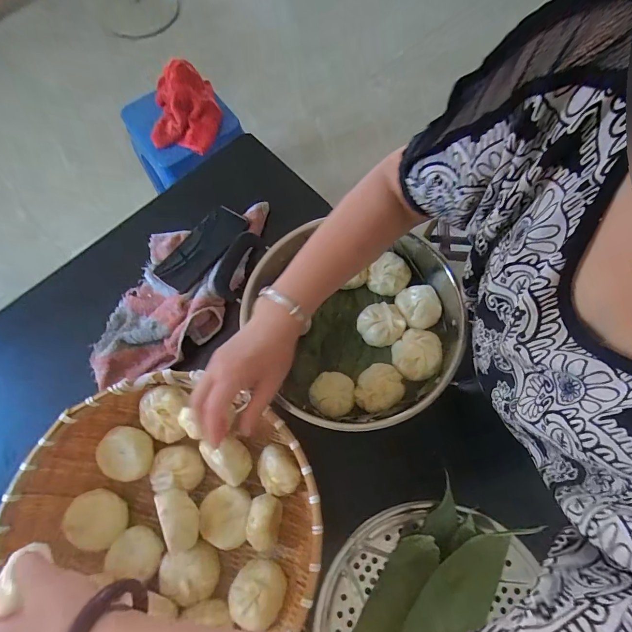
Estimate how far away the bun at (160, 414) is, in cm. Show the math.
Endpoints: (166, 384), (167, 444)
Physical size ≈ 7.8 cm
Size in pixels = √((167 - 166)² + (444 - 384)²) = 60 px
Focal length ≈ 360 px
Distance from the camera = focal length × physical size / size in pixels = 360 × 7.8 / 60 = 46.8 cm
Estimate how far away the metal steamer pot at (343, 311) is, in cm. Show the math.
Endpoints: (239, 324), (466, 324)
Physical size ≈ 32.3 cm
Size in pixels = 466 - 239 = 227 px
Distance from the camera = focal length × physical size / size in pixels = 360 × 32.3 / 227 = 51.2 cm
